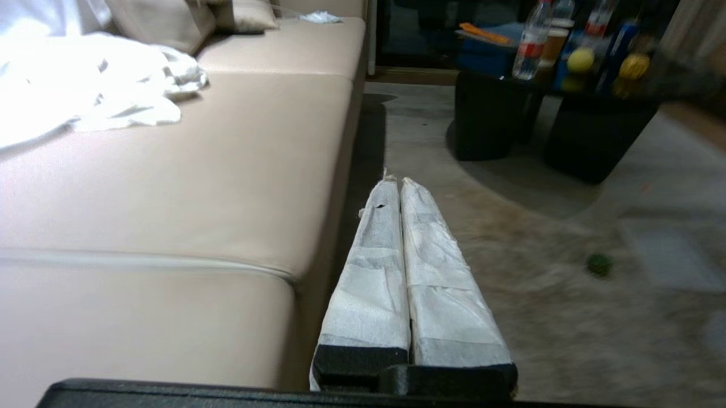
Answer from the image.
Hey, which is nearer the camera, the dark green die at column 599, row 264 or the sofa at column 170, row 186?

the sofa

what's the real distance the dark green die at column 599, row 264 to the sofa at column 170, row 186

~106.5 centimetres

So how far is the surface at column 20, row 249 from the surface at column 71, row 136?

~31.0 centimetres

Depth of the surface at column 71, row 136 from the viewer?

~67.7 centimetres

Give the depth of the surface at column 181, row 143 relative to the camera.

~66.2 centimetres

